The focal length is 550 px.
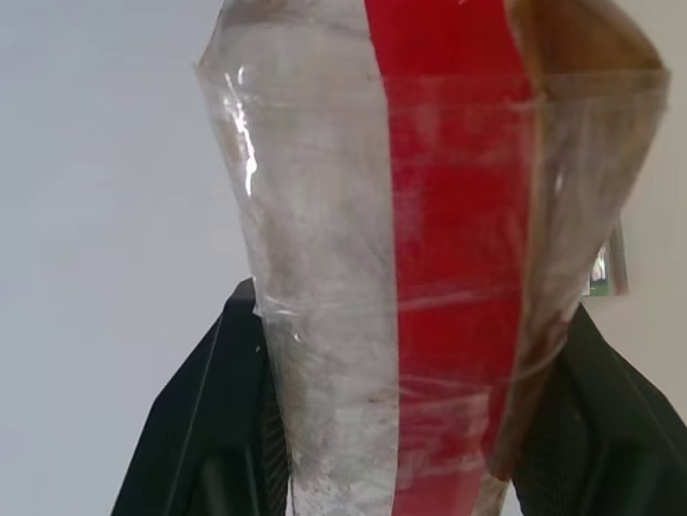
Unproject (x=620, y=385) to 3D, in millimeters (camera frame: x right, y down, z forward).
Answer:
(33, 15, 66)

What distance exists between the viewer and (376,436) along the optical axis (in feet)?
0.228

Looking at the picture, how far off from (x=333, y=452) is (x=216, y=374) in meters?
0.019

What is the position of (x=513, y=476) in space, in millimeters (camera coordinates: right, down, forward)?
(24, 31, 78)

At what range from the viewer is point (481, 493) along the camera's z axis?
7.5 centimetres

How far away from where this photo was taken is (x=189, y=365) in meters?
0.069

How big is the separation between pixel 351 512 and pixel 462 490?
16mm

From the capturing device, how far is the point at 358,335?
6.5cm

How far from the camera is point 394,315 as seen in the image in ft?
0.206

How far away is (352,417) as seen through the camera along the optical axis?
6.9cm

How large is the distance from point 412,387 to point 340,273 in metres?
0.016

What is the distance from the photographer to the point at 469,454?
0.231ft

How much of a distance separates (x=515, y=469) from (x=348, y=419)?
26 millimetres

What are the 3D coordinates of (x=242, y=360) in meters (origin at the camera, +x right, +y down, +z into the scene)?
(-0.012, 0.013, 0.068)

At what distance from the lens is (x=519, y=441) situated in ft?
0.239

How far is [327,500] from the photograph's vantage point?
0.079 metres
